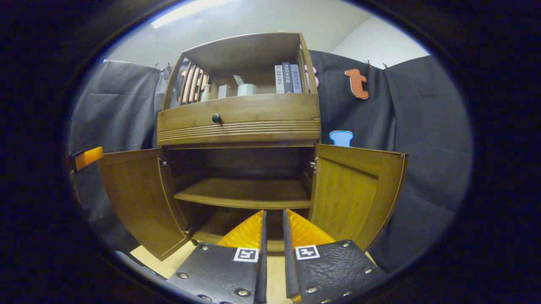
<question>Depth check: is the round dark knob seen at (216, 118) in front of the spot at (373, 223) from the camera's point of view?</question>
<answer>no</answer>
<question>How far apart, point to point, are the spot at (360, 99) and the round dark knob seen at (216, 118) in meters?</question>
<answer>0.910</answer>
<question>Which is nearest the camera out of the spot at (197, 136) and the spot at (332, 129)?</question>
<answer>spot at (197, 136)</answer>
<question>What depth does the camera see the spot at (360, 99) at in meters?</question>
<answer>0.706</answer>
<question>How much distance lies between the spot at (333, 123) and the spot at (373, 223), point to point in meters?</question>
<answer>0.730</answer>
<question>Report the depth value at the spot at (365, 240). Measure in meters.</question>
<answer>0.121</answer>
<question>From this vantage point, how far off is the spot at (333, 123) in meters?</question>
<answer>0.731</answer>
